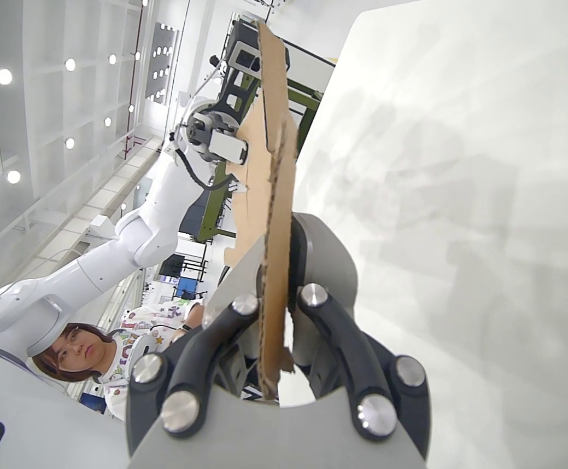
The scene depth at the spot at (443, 409) is 0.177 meters.
The spot at (511, 105) is at a depth of 0.172 meters.
The camera is separated from the spot at (131, 58) by 5.743 meters.
The depth of the spot at (546, 131) is 0.147 meters.
Relative to the camera, the spot at (423, 303) sits at a depth of 0.214 meters.
